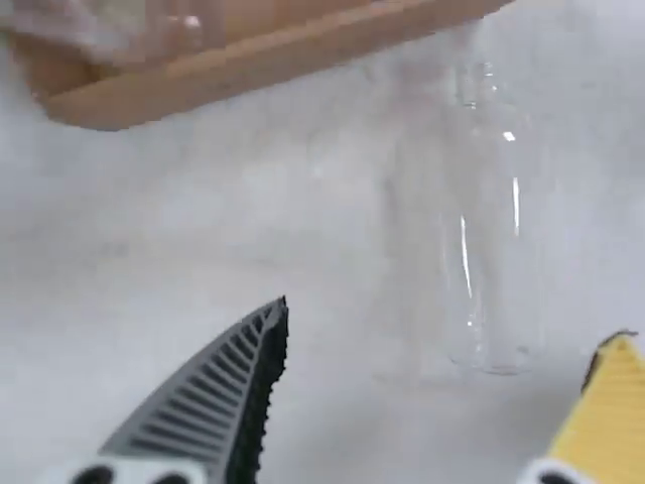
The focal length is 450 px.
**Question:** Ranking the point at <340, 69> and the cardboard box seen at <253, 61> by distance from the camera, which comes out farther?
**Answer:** the point at <340, 69>

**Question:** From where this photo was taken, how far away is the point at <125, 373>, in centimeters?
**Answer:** 19.1 cm

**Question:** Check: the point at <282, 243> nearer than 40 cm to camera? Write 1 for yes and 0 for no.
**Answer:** 1

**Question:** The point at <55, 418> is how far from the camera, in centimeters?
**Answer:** 18.9 cm

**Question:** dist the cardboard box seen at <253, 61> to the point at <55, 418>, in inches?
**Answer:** 6.5 in

